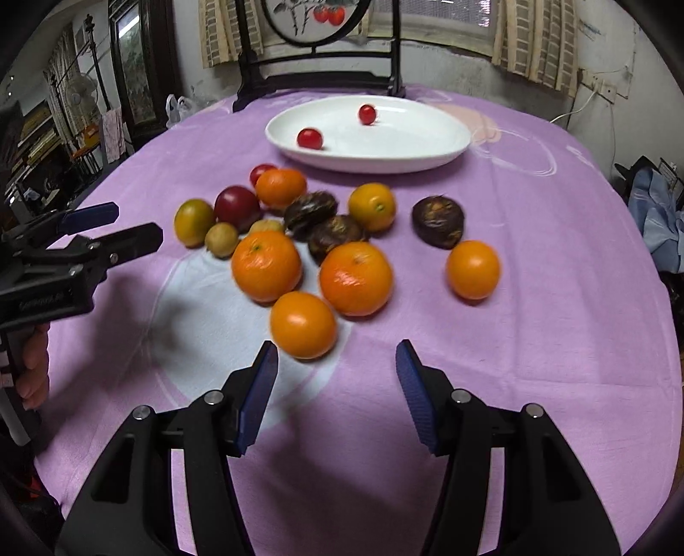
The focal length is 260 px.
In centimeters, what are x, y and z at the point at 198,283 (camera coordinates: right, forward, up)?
(-10.7, 18.1, -0.3)

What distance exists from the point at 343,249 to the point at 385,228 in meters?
0.069

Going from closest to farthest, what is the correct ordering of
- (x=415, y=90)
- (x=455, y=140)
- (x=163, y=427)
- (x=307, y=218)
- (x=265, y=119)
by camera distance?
(x=163, y=427), (x=307, y=218), (x=455, y=140), (x=265, y=119), (x=415, y=90)

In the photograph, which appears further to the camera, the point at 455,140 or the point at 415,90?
the point at 415,90

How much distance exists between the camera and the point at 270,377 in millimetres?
107

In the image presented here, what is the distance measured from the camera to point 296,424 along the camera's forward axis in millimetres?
121

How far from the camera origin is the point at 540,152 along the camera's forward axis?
0.283 m

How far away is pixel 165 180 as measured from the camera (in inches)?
11.40

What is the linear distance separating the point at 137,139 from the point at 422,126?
1.973 metres

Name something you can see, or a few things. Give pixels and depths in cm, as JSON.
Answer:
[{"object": "dark red plum", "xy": [236, 206], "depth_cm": 19.5}, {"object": "white oval plate", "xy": [428, 141], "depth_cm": 29.5}]

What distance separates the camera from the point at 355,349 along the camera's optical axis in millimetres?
147

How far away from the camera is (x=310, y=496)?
0.317 feet

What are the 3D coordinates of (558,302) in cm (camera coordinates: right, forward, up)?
(16.6, 14.7, -1.7)

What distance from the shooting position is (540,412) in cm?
5.8

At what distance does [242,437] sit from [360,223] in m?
0.156

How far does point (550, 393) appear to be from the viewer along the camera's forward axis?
111mm

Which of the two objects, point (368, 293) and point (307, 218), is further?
point (307, 218)

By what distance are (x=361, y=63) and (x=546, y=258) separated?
1.115 m
